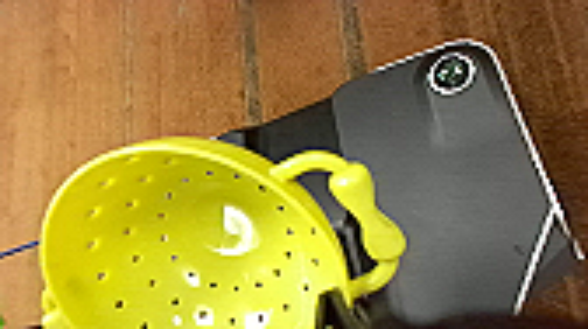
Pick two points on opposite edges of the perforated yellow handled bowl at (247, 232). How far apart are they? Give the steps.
Actual size ≈ 15.8 cm
Edges: (43, 232), (400, 232)
Apparent size = 400 − 43 = 357 px
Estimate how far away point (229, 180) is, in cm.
15.3
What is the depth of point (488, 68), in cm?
42.7
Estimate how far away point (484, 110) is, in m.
0.42
